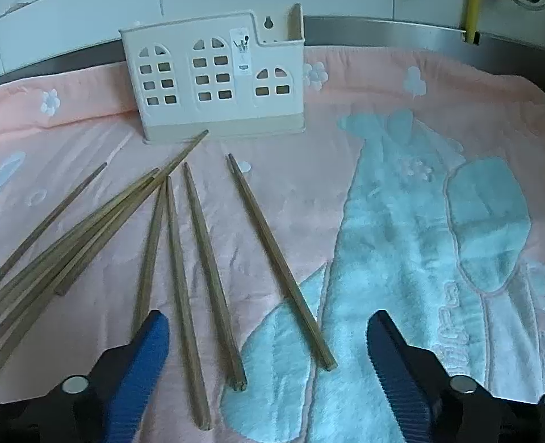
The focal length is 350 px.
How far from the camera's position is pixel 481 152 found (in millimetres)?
343

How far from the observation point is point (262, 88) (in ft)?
1.155

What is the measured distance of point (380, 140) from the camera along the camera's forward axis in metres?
0.371

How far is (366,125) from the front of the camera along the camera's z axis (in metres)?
0.401

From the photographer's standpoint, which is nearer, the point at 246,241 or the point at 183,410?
the point at 183,410

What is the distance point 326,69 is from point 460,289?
34.9cm

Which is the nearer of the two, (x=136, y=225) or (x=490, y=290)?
(x=490, y=290)

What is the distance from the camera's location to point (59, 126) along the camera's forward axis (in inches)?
18.65

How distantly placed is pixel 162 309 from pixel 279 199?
13.6cm

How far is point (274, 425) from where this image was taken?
15.3cm

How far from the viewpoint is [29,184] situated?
0.347m

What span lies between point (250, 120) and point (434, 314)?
27.6cm

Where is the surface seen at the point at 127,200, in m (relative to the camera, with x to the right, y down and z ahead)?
(-0.132, -0.019, 0.299)

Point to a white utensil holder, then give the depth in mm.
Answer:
(217, 84), 346 mm

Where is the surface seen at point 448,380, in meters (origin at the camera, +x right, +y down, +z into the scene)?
(0.044, 0.039, 0.073)

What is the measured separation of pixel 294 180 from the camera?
31.3 cm

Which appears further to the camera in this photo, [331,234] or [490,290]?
[331,234]

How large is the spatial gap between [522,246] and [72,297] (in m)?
0.343
